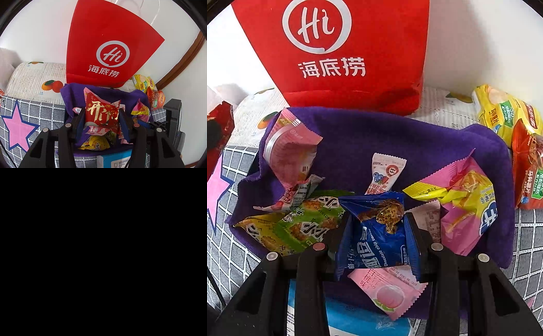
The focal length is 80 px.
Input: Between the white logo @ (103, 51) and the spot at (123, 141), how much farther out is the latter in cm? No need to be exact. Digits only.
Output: 4
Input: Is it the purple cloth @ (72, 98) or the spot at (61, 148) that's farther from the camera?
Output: purple cloth @ (72, 98)
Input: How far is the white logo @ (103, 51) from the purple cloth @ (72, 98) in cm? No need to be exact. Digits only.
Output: 15
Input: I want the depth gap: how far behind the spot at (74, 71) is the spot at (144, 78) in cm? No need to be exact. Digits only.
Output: 15
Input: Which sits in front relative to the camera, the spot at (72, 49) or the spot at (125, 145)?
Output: spot at (72, 49)
